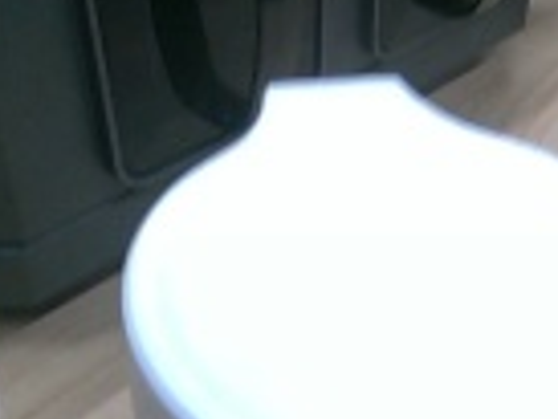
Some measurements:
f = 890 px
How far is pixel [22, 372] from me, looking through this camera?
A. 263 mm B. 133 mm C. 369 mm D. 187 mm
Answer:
A. 263 mm
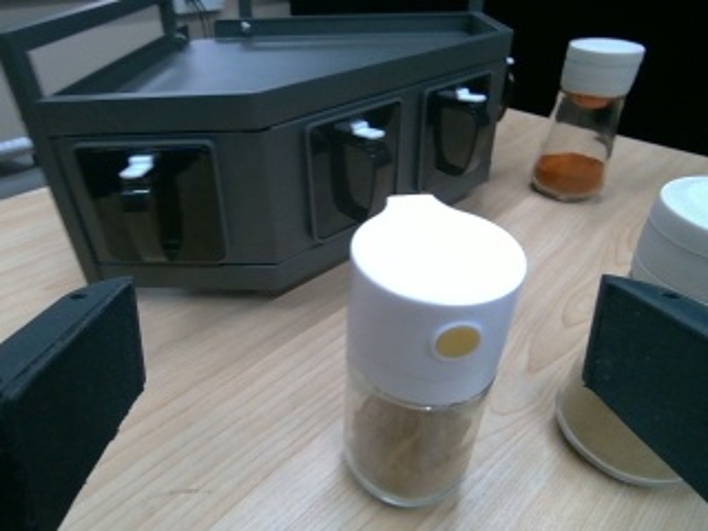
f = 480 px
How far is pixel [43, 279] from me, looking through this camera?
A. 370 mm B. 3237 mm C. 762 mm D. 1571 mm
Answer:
A. 370 mm
